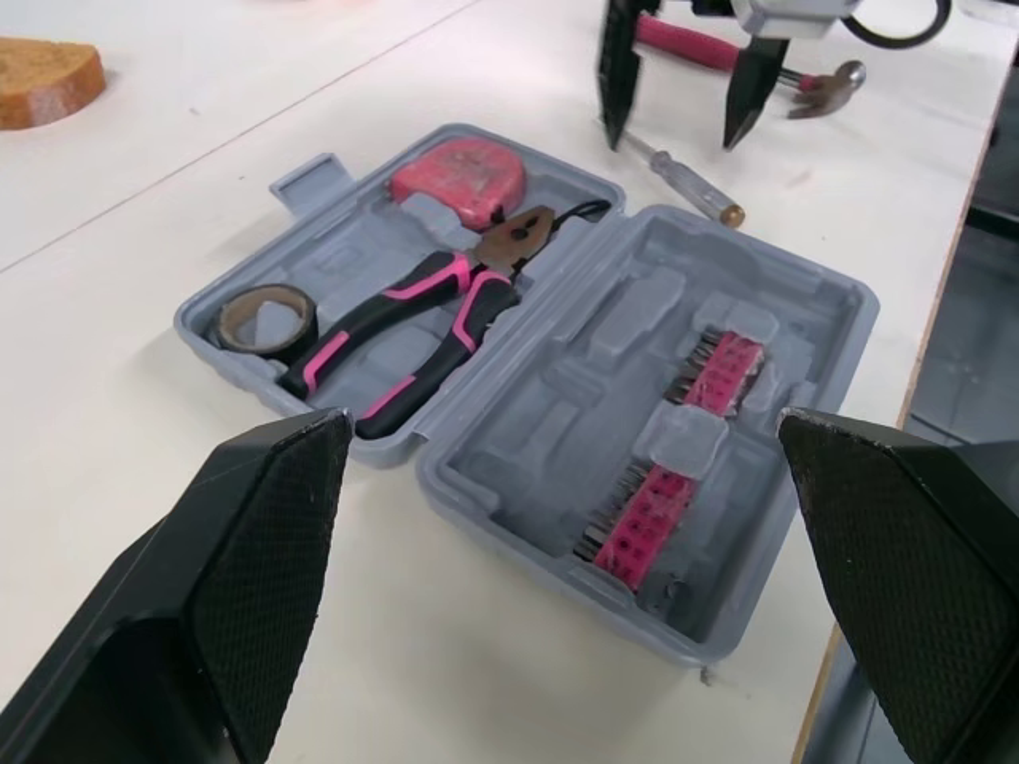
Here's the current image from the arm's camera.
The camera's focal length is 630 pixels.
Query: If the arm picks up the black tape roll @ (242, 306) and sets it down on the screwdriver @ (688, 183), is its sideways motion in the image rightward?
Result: yes
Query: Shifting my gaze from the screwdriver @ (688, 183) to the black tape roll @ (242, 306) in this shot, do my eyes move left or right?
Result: left
